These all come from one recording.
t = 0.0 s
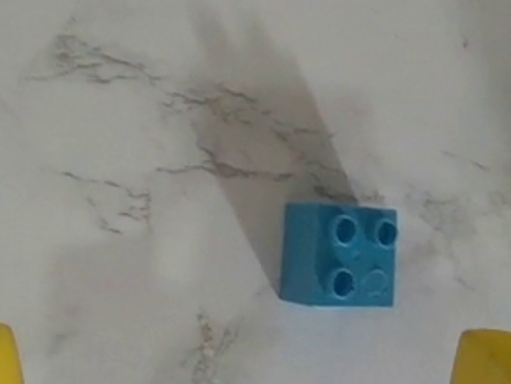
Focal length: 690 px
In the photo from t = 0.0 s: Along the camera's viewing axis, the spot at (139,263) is 20.4 cm out.
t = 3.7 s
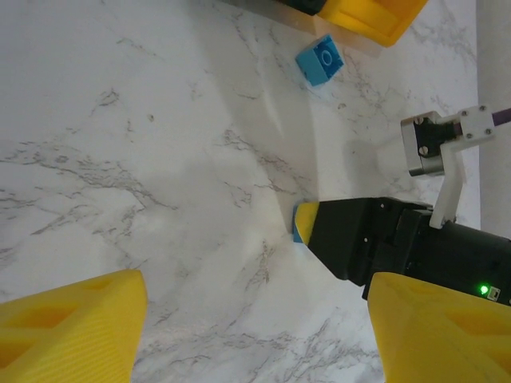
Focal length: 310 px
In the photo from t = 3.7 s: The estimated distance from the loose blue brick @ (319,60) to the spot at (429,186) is 28.0 cm.
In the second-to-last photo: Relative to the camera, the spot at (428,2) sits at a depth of 26.2 cm.
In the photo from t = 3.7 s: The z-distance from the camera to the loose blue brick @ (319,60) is 27.2 cm.
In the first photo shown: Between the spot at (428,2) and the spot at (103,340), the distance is 17.1 cm.
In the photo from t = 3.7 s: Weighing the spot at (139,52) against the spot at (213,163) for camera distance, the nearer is the spot at (139,52).
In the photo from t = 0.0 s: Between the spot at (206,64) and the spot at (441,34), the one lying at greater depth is the spot at (441,34).
